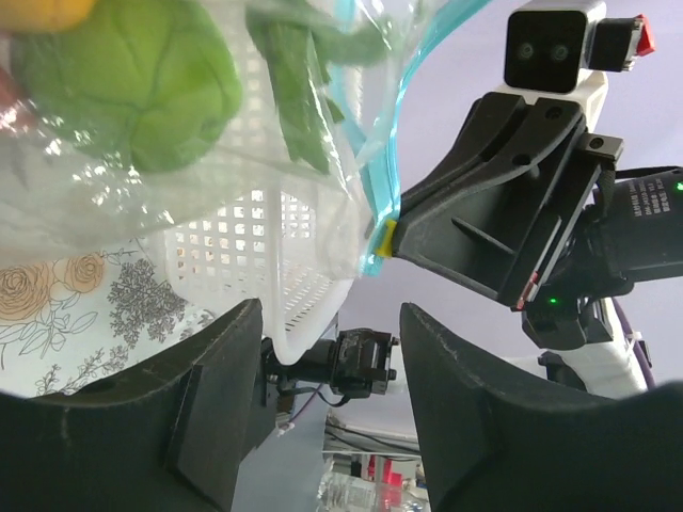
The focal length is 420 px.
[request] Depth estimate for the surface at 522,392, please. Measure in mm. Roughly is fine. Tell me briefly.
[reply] 70 millimetres from the camera.
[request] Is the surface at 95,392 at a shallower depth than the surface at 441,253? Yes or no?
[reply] yes
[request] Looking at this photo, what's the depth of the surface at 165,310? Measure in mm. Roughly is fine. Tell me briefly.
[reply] Roughly 316 millimetres from the viewpoint.
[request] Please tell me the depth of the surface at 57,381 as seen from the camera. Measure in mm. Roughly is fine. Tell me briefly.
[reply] Depth: 225 millimetres.
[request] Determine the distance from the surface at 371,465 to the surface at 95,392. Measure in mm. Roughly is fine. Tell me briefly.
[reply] 1240 millimetres or so.
